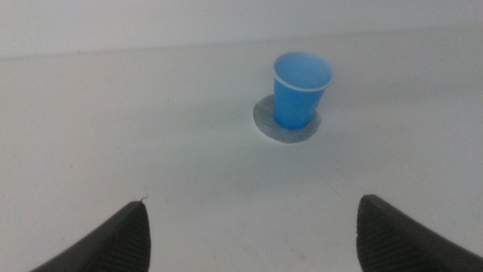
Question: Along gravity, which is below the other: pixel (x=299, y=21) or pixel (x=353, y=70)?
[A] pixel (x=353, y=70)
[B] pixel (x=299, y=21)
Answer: A

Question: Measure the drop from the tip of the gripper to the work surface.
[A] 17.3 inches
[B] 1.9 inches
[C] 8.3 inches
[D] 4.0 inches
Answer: C

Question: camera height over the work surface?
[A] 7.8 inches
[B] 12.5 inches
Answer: B

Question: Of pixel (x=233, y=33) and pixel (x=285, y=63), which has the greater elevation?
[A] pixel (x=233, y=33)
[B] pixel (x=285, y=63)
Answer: B

